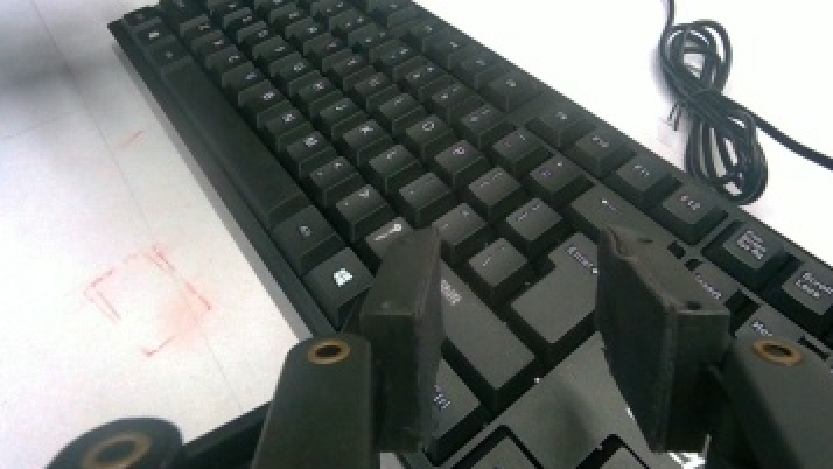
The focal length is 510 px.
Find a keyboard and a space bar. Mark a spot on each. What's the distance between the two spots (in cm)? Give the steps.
Keyboard: at (367, 129), depth ≈ 19.1 cm
Space bar: at (274, 199), depth ≈ 17.3 cm
Difference in the image plane ≈ 4.0 cm
Depth difference = 19.1 - 17.3 = 1.8 cm
Straight-line distance = sqrt(difference in the image plane^2 + depth difference^2) = sqrt(4.0^2 + 1.8^2) = 4.4 cm
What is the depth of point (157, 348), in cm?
16.1
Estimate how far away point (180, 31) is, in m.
0.246
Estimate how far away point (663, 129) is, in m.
0.218
